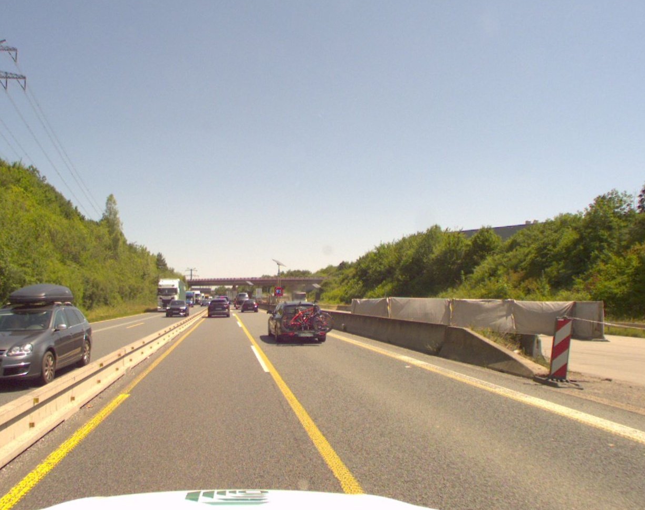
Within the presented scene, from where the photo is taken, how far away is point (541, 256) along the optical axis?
56561mm

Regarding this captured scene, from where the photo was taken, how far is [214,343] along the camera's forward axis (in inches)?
673

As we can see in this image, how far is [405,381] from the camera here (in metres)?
9.51

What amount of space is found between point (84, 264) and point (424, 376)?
45.5 metres

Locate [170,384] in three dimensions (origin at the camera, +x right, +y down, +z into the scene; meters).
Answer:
(-2.74, 2.27, 8.62)

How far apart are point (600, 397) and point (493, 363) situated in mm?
3142

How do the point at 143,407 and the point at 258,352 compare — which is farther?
the point at 258,352

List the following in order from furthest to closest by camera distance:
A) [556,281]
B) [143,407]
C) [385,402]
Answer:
[556,281] > [385,402] > [143,407]

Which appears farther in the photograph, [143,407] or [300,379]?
[300,379]

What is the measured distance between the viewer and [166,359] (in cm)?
1215

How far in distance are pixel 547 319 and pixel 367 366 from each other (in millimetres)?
22748

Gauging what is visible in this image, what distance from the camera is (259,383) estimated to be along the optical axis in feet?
29.6

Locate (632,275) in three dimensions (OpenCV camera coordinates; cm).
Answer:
(2167, 172, 4260)

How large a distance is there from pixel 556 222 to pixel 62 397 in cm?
6673

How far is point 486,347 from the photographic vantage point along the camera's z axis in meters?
12.3

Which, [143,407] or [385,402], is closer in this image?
[143,407]

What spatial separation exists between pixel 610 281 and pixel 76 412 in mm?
44029

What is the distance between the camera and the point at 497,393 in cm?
858

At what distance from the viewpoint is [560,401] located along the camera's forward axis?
814 cm

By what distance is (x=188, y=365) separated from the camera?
437 inches

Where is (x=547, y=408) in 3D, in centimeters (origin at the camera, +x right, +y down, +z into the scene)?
(294, 209, 757)

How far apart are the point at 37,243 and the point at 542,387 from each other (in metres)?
38.0

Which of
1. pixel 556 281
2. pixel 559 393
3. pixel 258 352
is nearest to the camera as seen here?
pixel 559 393
